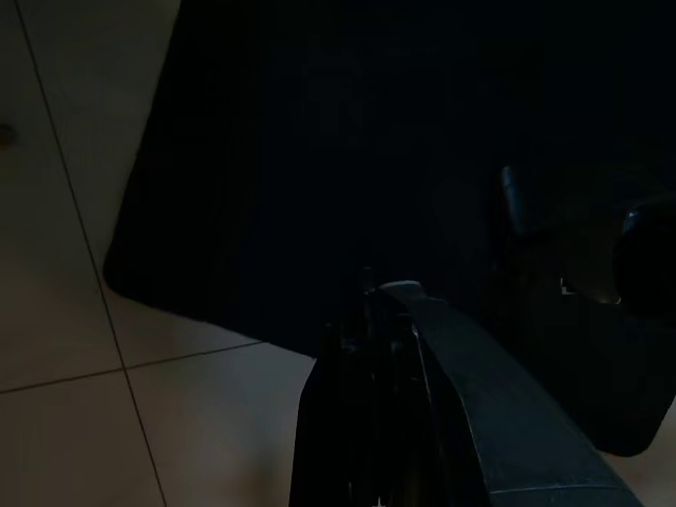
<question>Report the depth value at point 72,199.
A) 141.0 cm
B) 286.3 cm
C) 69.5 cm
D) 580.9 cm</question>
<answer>C)</answer>
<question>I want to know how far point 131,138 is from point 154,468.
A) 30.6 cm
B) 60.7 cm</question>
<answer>B)</answer>
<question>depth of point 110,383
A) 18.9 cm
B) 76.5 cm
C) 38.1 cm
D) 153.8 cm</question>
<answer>B)</answer>
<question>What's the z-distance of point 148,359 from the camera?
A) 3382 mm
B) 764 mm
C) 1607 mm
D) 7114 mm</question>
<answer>B)</answer>
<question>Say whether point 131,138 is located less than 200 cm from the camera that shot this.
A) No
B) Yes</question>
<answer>B)</answer>
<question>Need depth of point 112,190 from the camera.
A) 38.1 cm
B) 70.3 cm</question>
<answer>B)</answer>
